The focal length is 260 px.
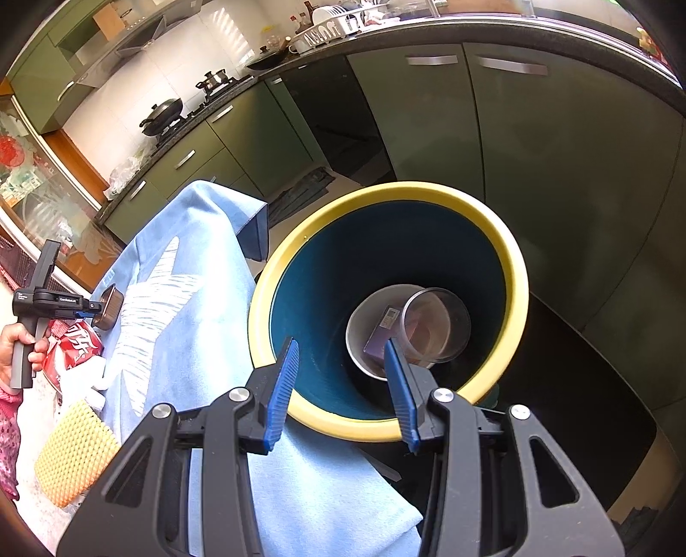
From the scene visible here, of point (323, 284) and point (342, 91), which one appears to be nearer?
point (323, 284)

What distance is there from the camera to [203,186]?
350 mm

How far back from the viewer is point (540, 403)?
525 mm

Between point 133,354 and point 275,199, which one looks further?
point 275,199

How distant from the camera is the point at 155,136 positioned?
1281mm

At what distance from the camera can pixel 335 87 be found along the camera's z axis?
0.728 m

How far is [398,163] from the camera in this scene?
0.829 m

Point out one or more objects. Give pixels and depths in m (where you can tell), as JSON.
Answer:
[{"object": "small purple box", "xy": [382, 339]}, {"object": "tray", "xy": [110, 307]}, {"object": "clear cup", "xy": [437, 324]}, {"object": "yellow foam net", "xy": [73, 454]}, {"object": "red can", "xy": [79, 347]}, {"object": "yellow-rimmed bin", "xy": [506, 274], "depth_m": 0.161}]

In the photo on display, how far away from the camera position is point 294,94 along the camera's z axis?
100.2 cm

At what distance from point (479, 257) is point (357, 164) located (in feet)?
3.430

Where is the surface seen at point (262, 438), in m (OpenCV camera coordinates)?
(-0.023, 0.046, 0.064)

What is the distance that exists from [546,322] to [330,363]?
0.728 metres

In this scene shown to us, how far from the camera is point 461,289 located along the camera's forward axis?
0.272 metres

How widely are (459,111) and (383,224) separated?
15.72 inches

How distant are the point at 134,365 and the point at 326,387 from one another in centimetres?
20.6

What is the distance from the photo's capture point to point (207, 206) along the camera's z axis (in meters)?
0.327

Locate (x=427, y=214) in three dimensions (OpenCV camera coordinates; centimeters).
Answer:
(8.5, -6.5, 24.3)

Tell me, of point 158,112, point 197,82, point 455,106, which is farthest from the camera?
point 197,82
